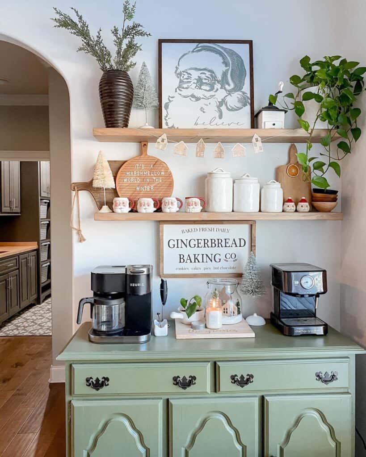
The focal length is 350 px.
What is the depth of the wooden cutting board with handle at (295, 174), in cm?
202.9
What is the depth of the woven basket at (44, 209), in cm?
628.1
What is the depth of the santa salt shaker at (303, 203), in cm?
193.5
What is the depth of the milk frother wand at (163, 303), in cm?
188.2
